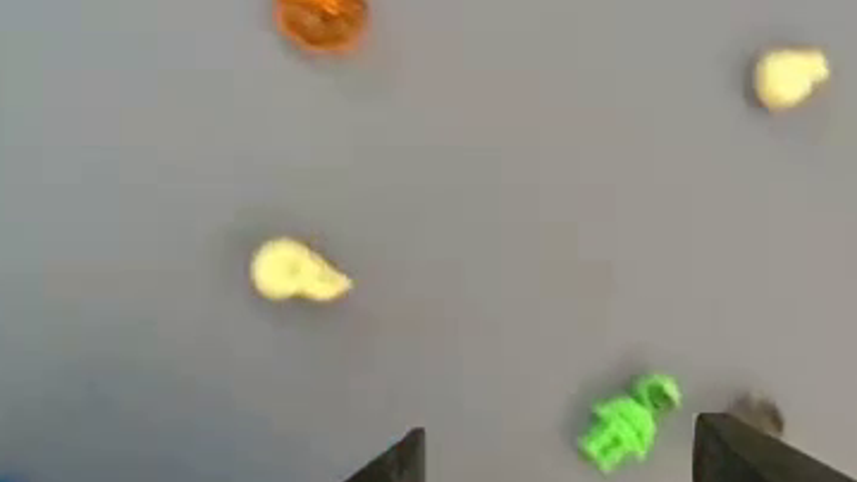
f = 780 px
longest side of the small green plastic trinket - 3.5 centimeters
the small green plastic trinket aperture needed - 2.1 centimeters
nearest pick (the grey table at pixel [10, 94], the small green plastic trinket) - the grey table
